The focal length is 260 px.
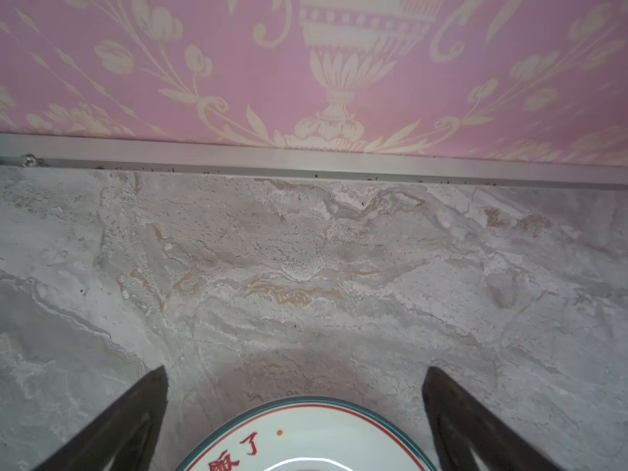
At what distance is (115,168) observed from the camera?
0.209 meters

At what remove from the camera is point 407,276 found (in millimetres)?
229

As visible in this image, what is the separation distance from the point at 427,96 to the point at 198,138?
0.202m

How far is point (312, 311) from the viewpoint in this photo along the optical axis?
0.204 m

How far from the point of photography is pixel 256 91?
0.199 m

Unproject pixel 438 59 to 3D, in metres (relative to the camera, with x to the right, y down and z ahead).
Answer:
(0.085, -0.114, 0.187)

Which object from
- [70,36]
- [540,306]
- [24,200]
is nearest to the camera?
[70,36]

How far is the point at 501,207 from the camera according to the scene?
27.1cm

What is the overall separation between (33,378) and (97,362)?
0.037 meters

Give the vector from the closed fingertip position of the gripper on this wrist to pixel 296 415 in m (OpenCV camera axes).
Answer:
(-0.004, 0.055, 0.068)

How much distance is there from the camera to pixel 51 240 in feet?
0.588

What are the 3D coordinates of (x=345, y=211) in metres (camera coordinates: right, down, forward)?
(0.027, -0.020, 0.235)

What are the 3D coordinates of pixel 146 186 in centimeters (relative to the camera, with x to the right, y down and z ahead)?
(-13.7, -3.8, 20.5)

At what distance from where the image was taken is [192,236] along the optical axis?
201 millimetres

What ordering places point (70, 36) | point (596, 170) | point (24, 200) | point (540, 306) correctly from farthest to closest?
point (596, 170) > point (540, 306) > point (24, 200) > point (70, 36)

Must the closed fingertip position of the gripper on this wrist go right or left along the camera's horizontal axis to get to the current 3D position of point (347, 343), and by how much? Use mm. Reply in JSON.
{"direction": "right", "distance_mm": 31}

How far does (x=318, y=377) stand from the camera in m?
0.190

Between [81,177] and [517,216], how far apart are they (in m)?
0.391

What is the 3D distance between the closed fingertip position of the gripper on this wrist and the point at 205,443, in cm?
9.3

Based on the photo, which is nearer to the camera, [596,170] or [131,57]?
[131,57]

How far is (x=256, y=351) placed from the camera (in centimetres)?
18.7

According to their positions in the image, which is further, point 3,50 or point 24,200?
point 24,200

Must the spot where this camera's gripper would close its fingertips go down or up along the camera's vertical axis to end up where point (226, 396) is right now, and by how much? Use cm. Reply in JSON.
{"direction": "down", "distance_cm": 5.2}

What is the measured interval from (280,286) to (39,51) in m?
0.218

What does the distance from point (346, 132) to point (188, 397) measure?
0.772 feet

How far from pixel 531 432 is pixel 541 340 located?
0.067 metres
